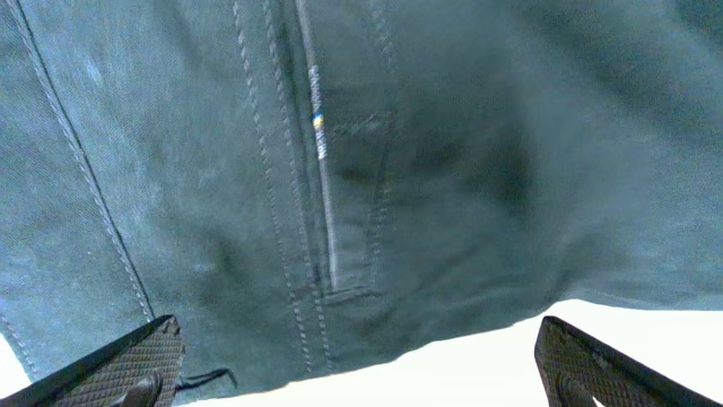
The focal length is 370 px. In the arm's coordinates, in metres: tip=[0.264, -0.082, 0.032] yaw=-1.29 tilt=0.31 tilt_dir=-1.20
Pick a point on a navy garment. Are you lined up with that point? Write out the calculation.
Navy garment: pixel (334, 176)
Spot straight below the gripper: (322, 247)
Gap right in the image ≈ 0.006 m
Gap up in the image ≈ 0.026 m
Image right, in the arm's axes = (cos(yaw), sin(yaw)) = (cos(-1.29), sin(-1.29)) = (0.277, -0.961)
Image up, in the arm's axes = (-sin(yaw), cos(yaw)) = (0.961, 0.277)
Move = gap right · image right + gap up · image up = 0.006 · (0.277, -0.961) + 0.026 · (0.961, 0.277) = (0.027, 0.001) m
Target = tip + move = (0.264, -0.082) + (0.027, 0.001) = (0.291, -0.081) m
Distance to move = √(0.027² + 0.001²) = 0.027 m
Lined up (within 0.02 m)? 0.027 ≥ 0.02, so no
